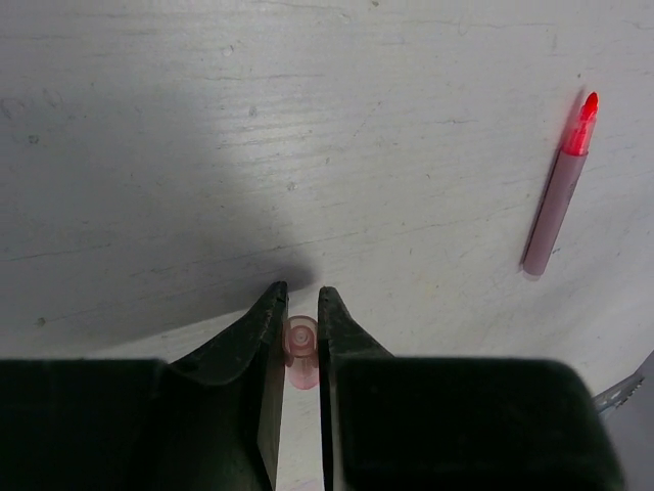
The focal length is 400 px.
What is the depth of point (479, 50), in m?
0.132
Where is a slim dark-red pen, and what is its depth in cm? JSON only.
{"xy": [568, 166], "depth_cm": 18.4}
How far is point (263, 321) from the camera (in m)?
0.105
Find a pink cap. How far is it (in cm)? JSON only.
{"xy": [300, 327], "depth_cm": 13.8}
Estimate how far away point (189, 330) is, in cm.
14.2
